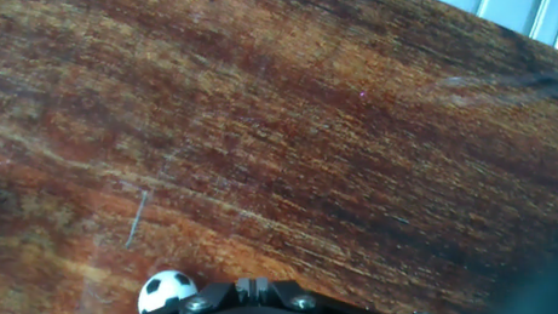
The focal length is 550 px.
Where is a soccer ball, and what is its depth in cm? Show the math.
Pixel: (170, 285)
Edges: (138, 298), (189, 278)
Size in pixels = sqrt((189 - 138)^2 + (298 - 278)^2) = 55 px
Real size ≈ 3.1 cm
Distance from the camera = focal length * real size / size in pixels = 550 * 3.1 / 55 = 31.0 cm
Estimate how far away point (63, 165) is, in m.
0.339
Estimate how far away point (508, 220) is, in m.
0.361
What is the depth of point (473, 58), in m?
0.357
